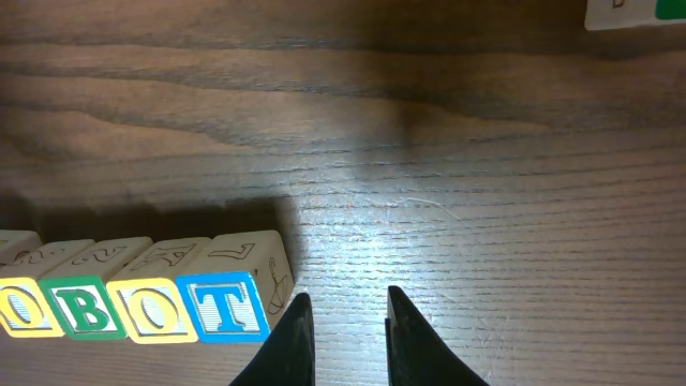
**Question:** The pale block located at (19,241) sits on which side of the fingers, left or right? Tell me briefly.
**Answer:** Hmm, left.

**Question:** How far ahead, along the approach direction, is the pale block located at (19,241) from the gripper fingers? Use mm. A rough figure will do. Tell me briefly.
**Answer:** 60 mm forward.

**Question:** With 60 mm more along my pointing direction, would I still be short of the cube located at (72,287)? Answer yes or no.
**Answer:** no

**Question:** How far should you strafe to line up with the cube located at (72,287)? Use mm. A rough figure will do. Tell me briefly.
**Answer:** For the cube located at (72,287): 102 mm to the left.

